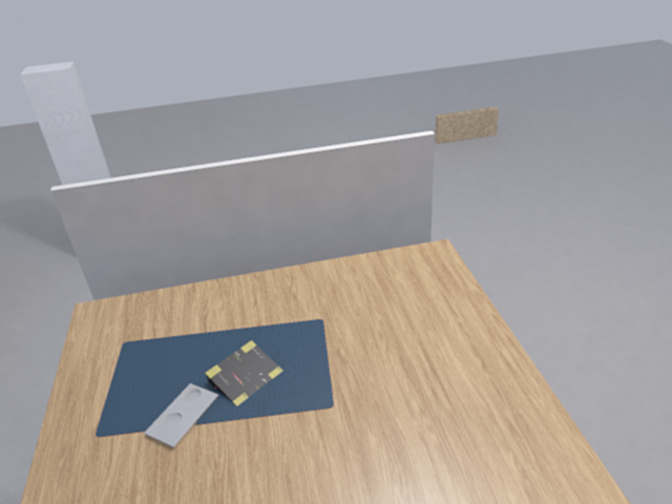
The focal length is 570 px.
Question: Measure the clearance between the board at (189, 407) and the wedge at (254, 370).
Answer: around 9 millimetres

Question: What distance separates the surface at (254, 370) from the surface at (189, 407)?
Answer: around 144 millimetres

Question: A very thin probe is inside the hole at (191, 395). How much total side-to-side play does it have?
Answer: around 35 millimetres

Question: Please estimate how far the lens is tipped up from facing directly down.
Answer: around 55 deg

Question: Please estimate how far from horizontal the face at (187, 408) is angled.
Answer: around 0 deg

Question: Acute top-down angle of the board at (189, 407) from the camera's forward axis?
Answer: around 30 deg

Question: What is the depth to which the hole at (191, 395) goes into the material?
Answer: around 6 millimetres

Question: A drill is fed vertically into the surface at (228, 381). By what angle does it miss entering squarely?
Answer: around 16 deg

